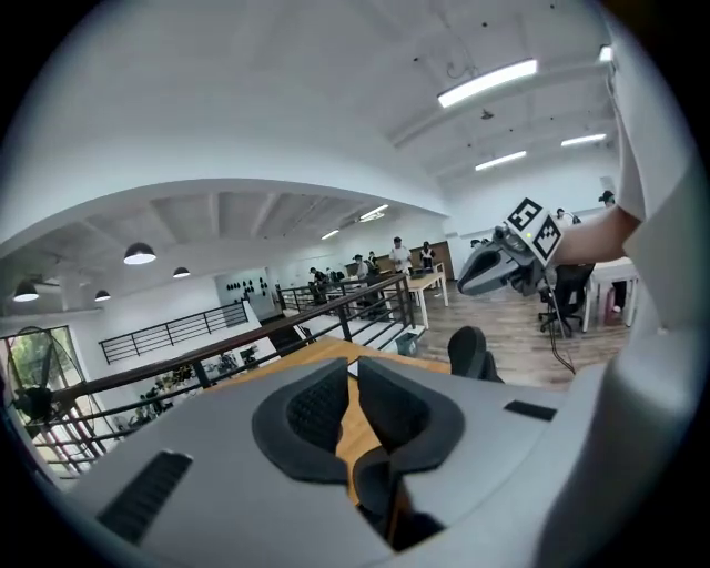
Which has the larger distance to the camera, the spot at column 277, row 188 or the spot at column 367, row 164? The spot at column 367, row 164
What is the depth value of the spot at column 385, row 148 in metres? 2.52 m
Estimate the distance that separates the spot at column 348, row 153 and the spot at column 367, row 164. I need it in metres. 0.35 m
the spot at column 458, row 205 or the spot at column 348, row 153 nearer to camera The spot at column 348, row 153
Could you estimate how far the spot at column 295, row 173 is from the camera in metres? 1.32 m
